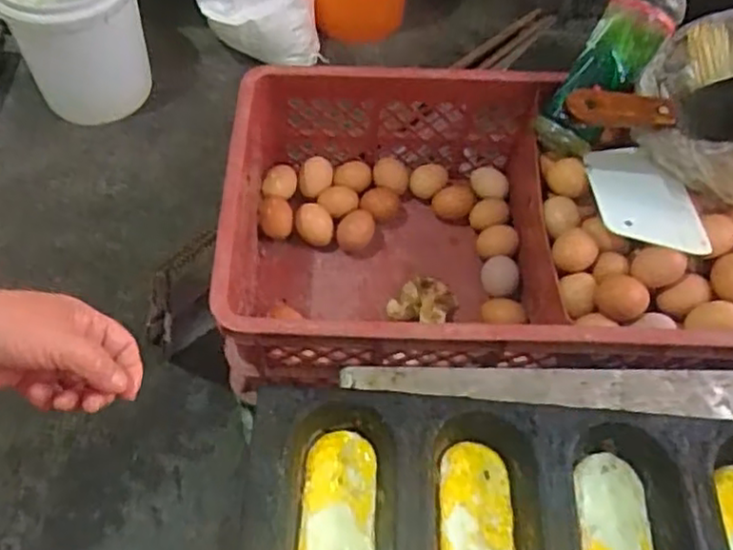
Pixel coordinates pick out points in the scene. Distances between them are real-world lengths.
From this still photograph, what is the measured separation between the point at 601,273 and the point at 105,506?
95.6 cm

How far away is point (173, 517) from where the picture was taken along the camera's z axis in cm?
120.5

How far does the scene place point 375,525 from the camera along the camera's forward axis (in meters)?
0.485

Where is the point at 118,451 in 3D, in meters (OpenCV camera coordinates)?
(-0.465, 0.330, 1.285)

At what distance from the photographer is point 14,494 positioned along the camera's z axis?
1.196 metres

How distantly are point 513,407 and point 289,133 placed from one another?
468mm

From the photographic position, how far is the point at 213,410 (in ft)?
4.362

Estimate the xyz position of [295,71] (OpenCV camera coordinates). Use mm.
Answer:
(-80, -228, 761)

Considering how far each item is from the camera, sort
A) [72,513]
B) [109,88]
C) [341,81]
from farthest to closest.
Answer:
[109,88], [72,513], [341,81]

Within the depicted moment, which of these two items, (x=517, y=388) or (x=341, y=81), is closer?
(x=517, y=388)

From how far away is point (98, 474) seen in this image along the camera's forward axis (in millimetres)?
1253

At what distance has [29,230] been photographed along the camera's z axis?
1.483 m

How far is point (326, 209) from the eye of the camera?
84.8cm

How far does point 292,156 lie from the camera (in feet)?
2.828

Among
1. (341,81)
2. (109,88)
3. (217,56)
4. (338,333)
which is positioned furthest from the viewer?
(217,56)

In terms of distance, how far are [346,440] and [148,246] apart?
1.085 metres

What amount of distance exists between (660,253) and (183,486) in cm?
92.4

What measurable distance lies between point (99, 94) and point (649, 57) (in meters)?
1.335

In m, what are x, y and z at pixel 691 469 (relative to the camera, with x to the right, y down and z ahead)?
(0.220, 0.132, 0.493)

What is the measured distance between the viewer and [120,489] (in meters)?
1.239

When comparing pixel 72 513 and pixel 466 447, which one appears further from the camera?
pixel 72 513

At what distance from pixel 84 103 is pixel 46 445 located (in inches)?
33.50

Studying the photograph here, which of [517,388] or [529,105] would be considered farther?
[529,105]
